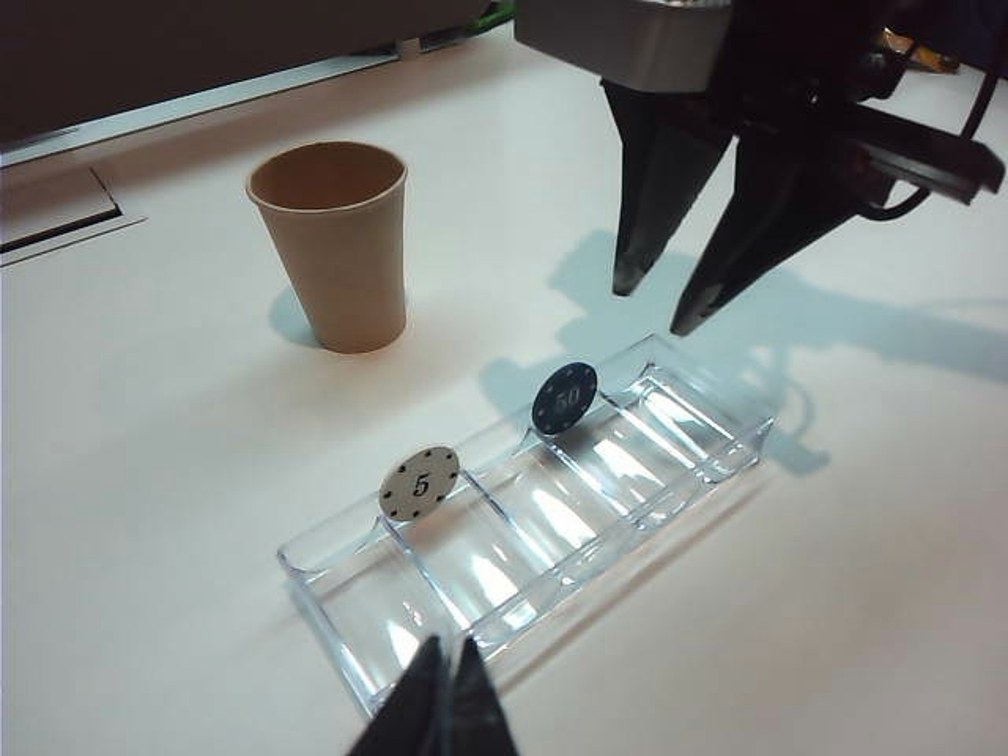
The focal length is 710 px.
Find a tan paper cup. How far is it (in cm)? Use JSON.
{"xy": [352, 252], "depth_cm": 34.3}
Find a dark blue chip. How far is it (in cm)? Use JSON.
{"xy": [564, 397], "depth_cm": 33.0}
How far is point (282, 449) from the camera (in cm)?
34.1
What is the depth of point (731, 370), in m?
0.37
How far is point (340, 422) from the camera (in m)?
0.35
